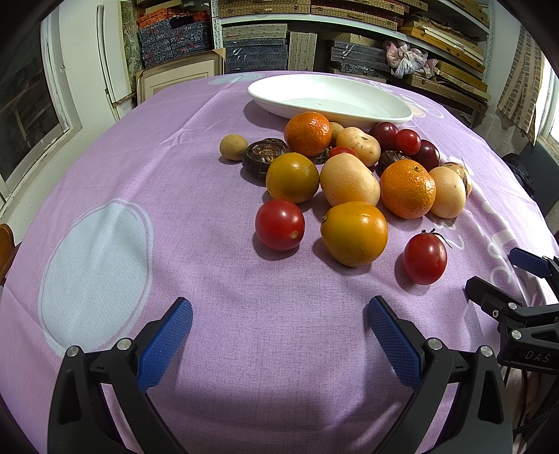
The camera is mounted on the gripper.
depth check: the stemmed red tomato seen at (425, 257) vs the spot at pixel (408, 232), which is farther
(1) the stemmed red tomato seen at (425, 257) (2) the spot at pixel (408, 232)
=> (2) the spot at pixel (408, 232)
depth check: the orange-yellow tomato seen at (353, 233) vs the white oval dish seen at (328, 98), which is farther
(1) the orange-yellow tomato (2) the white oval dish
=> (2) the white oval dish
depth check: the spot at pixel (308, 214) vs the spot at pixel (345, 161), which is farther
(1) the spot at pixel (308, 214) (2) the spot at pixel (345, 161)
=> (1) the spot at pixel (308, 214)
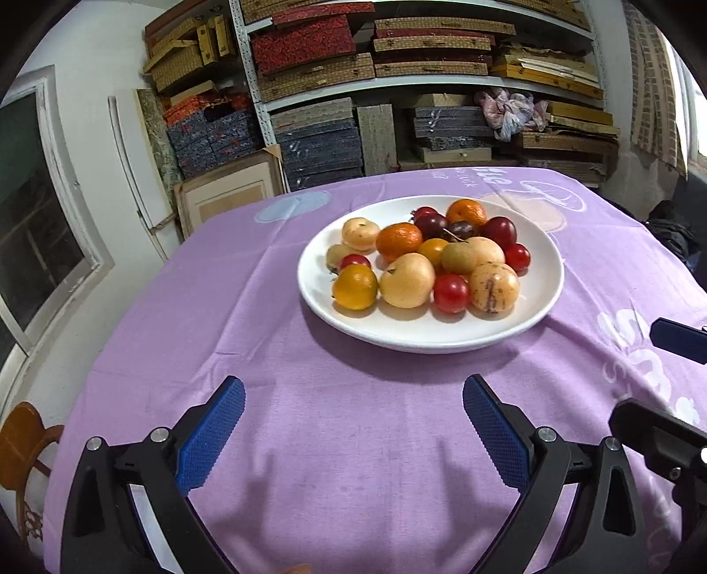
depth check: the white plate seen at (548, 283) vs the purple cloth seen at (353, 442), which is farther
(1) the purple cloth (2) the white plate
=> (2) the white plate
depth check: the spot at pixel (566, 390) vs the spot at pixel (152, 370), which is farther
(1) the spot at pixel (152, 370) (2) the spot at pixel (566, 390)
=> (1) the spot at pixel (152, 370)
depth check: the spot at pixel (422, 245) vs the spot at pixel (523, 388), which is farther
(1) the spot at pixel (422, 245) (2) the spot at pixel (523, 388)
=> (1) the spot at pixel (422, 245)
